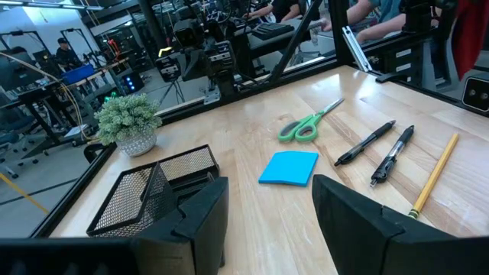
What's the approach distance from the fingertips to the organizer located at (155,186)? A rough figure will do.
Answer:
Approximately 6 inches.
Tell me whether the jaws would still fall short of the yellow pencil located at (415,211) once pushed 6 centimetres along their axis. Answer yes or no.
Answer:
yes
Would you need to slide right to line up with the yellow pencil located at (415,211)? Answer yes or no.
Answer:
yes
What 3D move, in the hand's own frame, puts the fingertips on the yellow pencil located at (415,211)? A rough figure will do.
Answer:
Go 6 inches right, 4 inches down and 5 inches forward.
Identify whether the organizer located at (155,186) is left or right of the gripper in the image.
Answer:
The organizer located at (155,186)? left.
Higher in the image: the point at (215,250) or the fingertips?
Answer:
The fingertips are higher in the image.
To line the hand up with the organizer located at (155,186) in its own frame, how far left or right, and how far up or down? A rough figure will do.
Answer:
The sideways and vertical offset from the gripper's axis to the organizer located at (155,186) is 5 inches left and 4 inches down.
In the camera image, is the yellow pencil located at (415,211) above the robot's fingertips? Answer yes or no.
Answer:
No.
